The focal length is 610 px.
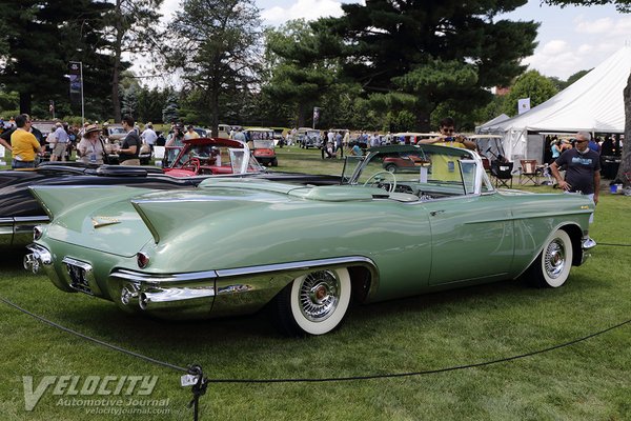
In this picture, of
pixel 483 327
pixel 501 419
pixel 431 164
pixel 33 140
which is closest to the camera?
pixel 501 419

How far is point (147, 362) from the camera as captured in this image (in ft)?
12.5

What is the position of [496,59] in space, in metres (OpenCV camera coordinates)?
(8.49, -7.06, 28.78)

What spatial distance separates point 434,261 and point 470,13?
26.2m

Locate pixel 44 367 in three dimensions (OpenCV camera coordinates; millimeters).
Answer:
(-1619, 940, 3676)

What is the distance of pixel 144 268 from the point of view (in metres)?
3.58

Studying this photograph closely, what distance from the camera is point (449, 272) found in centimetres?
484

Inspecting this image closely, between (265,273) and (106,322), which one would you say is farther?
(106,322)

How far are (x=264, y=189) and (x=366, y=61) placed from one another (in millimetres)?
26780

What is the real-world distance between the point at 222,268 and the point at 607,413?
2277 millimetres

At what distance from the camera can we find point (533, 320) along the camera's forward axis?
16.2ft

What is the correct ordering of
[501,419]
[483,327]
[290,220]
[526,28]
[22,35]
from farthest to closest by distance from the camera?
[22,35], [526,28], [483,327], [290,220], [501,419]

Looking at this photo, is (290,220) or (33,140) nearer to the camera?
(290,220)

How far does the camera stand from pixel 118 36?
124 feet

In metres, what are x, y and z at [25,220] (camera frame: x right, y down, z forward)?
(-2.82, 0.10, 5.99)

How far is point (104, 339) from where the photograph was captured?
4207 millimetres

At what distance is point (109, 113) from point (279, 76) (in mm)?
41057

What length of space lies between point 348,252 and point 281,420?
1.39m

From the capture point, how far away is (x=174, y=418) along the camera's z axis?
308cm

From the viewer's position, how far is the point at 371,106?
1097 inches

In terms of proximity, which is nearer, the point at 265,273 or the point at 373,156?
the point at 265,273

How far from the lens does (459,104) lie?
95.4ft

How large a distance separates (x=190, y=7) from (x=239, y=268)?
36163 millimetres
